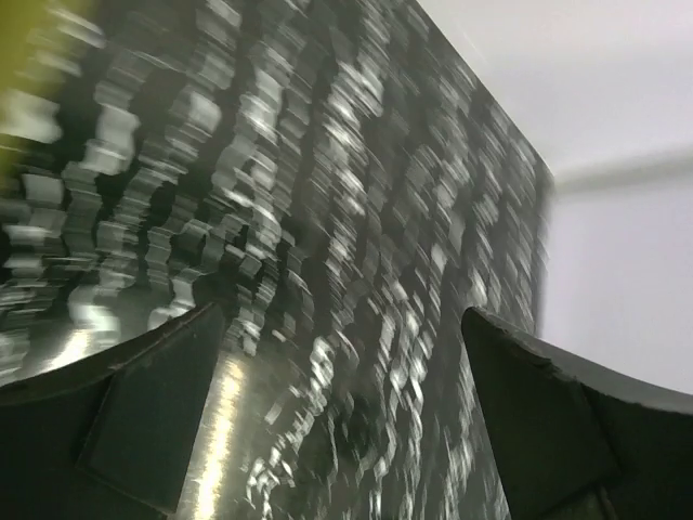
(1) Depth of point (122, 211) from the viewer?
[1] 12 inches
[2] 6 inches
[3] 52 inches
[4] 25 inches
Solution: [1]
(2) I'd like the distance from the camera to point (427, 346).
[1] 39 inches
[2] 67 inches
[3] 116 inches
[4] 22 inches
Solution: [4]
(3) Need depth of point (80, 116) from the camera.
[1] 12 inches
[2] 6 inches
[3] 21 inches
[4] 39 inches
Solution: [1]
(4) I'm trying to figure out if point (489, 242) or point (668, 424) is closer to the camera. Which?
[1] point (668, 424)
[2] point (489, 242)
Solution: [1]
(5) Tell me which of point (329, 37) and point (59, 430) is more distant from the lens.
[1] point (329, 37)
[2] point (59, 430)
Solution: [1]
